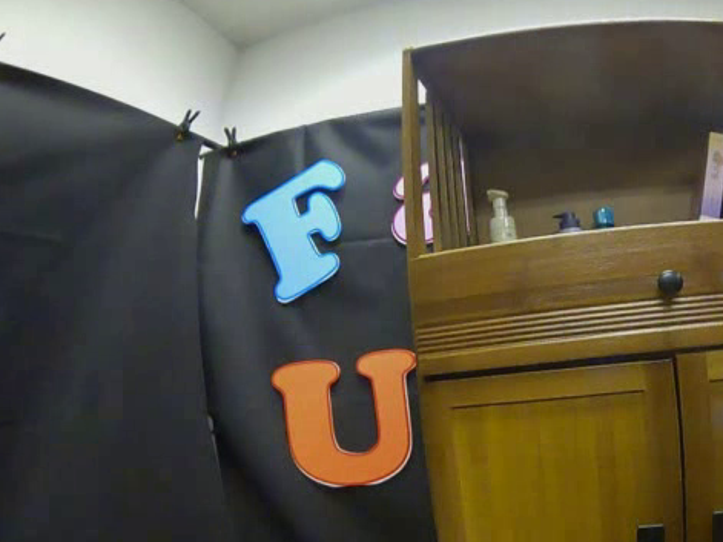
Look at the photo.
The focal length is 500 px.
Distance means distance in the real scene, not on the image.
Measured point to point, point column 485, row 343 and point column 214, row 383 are 73.4 cm apart.
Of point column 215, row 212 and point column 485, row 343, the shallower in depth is point column 485, row 343.
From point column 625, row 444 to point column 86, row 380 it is 85.7 cm.
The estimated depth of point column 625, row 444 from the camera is 38.8 cm.
